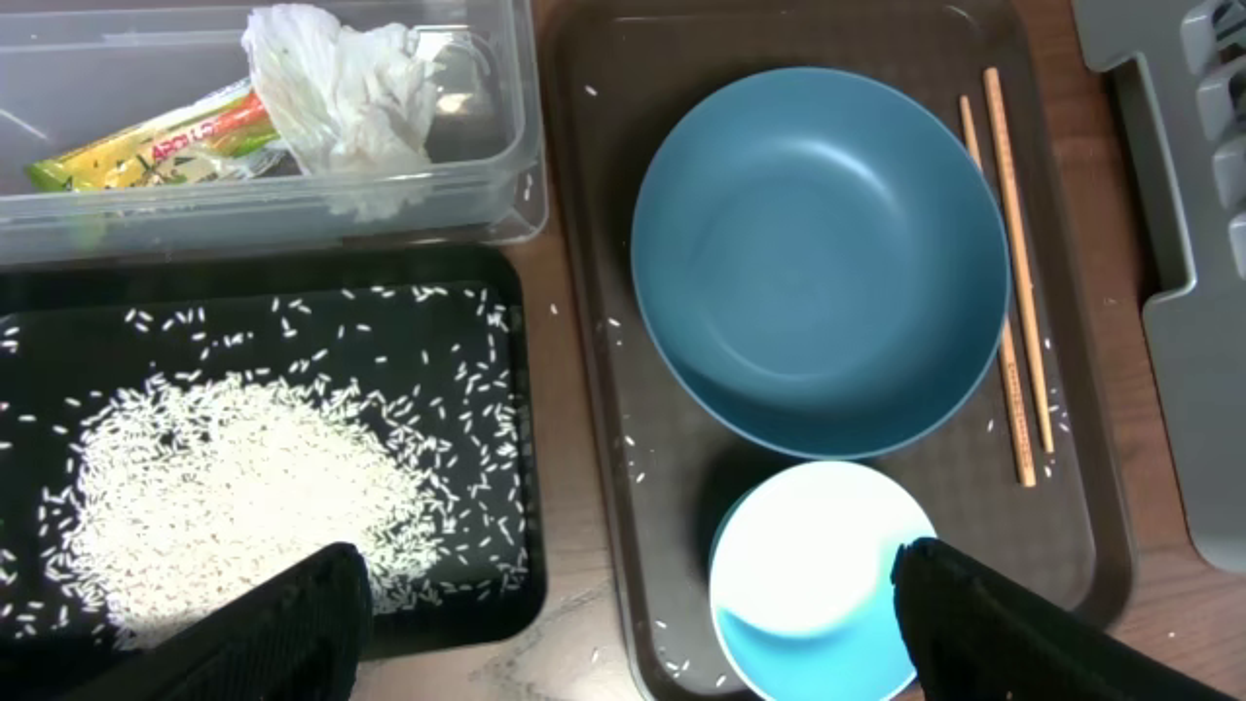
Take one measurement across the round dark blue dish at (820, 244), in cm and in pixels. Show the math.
Physical size ≈ 20.0 cm
Opposite edges: (712, 94), (928, 430)
Apparent size = sqrt((928 - 712)^2 + (430 - 94)^2) = 399 px
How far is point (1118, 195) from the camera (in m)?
0.403
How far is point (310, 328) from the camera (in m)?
0.322
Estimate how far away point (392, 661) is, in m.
0.311
